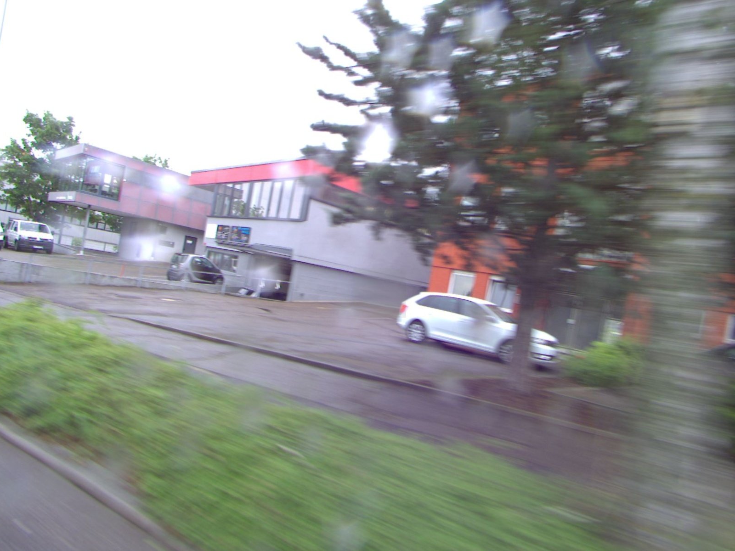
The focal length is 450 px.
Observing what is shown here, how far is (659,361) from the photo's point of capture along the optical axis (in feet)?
7.37

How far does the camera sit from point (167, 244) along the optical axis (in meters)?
34.2

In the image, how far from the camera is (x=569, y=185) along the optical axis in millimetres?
4311

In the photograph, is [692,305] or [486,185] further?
[486,185]

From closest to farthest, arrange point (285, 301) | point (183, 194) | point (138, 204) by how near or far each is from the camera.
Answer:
point (285, 301) < point (138, 204) < point (183, 194)

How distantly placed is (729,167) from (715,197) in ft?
0.54

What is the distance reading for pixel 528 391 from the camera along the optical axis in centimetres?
654

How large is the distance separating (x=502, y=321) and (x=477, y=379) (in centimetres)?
409

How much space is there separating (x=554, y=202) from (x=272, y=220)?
18.0 meters

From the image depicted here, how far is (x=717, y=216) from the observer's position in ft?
7.66

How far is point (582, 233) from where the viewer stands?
4951 millimetres

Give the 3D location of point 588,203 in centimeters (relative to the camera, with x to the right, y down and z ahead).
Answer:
(210, -66, 433)

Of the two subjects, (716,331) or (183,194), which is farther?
(183,194)

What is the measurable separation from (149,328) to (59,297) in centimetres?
489

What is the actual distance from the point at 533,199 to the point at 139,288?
1493 centimetres

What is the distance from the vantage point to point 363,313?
61.7 feet

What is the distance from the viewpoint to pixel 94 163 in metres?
31.7

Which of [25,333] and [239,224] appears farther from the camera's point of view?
[239,224]

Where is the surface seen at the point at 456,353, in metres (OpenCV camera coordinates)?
(2.28, 1.92, 11.56)

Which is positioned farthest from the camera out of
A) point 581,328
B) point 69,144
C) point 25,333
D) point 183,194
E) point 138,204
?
point 69,144

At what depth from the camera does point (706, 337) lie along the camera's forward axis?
2203 millimetres

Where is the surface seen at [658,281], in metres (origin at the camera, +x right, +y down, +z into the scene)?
(1.49, 0.03, 2.34)

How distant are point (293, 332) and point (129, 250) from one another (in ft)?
100
